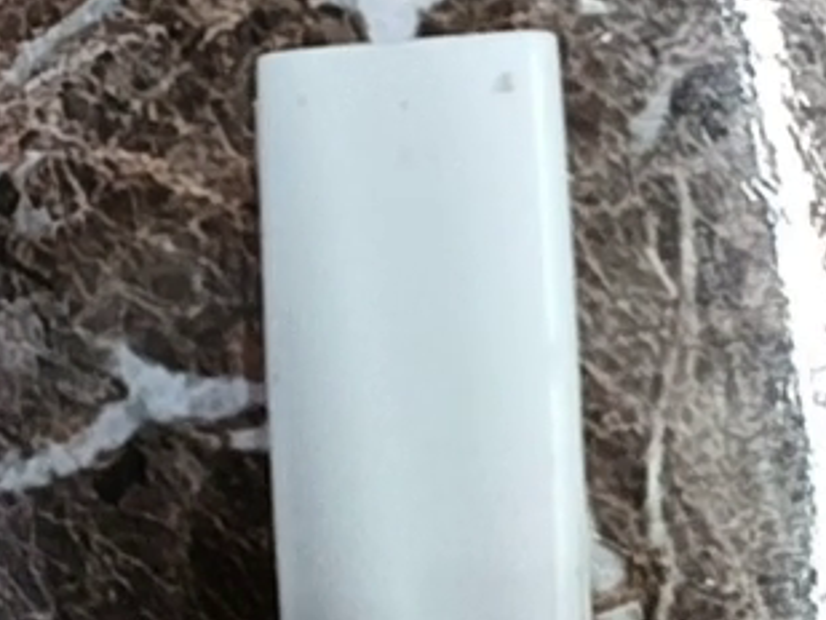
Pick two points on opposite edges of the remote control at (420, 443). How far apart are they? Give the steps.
True size ~ 2.7 cm
Edge pixels: (272, 451), (582, 436)
Size in the image = sqrt((582 - 272)**2 + (451 - 436)**2) = 310 px
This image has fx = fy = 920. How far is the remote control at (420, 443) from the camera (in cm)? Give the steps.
Distance from the camera = focal length * true size / size in the image = 920 * 2.7 / 310 = 8.0 cm
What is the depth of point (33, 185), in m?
0.11
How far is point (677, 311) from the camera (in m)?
0.10
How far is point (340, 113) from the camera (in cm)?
8.3
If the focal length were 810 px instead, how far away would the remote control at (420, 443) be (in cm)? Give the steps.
Distance from the camera = focal length * true size / size in the image = 810 * 2.7 / 310 = 7.1 cm
